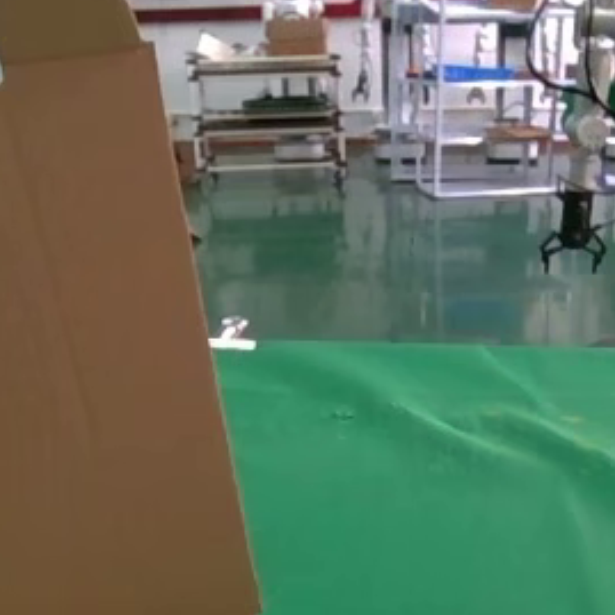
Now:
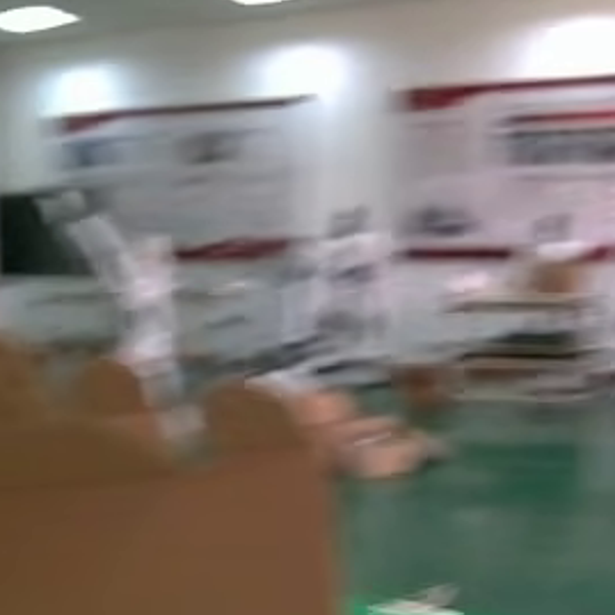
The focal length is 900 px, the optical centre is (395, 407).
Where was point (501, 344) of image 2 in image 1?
[238, 114]
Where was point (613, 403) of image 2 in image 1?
[357, 169]
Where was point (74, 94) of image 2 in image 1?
out of view
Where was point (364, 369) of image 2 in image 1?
hidden
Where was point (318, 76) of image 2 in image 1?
out of view
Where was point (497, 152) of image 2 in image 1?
out of view
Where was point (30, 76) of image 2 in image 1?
out of view
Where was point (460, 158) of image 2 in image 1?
out of view
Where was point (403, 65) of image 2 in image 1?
out of view
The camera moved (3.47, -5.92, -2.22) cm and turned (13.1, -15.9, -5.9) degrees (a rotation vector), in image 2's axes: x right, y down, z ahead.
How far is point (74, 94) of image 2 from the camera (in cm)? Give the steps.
Same point in image 1: out of view, so can't triangulate
Depth by eye ≈ 460.3 cm
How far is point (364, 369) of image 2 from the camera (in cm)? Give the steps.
Same point in image 1: hidden, so can't triangulate
Depth by eye ≈ 370.3 cm
